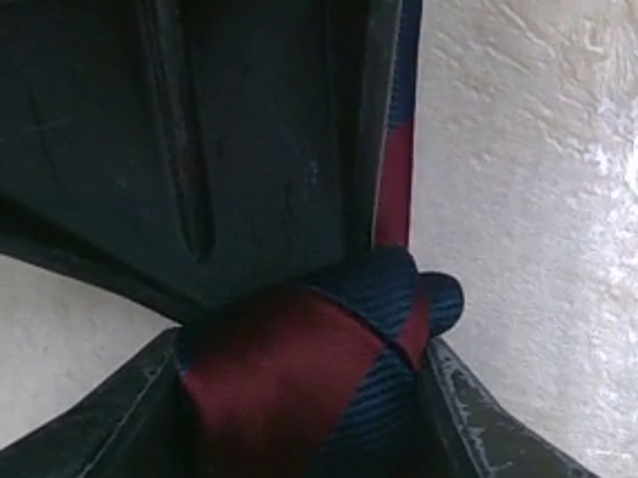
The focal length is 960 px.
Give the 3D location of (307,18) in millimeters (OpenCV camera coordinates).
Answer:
(-1, -24, 104)

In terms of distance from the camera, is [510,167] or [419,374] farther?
[510,167]

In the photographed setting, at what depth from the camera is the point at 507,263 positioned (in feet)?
0.56

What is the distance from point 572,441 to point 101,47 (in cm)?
10.8

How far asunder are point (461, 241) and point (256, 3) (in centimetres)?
8.0

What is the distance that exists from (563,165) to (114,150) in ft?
0.30

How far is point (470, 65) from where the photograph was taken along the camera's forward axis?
17.5cm

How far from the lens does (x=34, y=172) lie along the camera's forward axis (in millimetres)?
112

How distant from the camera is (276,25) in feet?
0.34

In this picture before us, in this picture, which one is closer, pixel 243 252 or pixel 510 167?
pixel 243 252

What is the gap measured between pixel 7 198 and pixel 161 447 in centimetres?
3.6

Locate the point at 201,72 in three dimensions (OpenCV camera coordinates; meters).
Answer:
(-0.013, -0.018, 0.105)

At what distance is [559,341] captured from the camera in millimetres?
168

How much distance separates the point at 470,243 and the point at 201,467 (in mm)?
63

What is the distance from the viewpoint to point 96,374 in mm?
164

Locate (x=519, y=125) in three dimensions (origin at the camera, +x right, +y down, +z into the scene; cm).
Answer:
(3.7, -2.1, 17.4)

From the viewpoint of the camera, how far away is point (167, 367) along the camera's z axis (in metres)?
0.13

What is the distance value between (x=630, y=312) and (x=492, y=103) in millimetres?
45

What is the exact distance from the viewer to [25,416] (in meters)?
0.16

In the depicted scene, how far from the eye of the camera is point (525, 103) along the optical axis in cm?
17.4

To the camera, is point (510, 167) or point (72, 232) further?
point (510, 167)
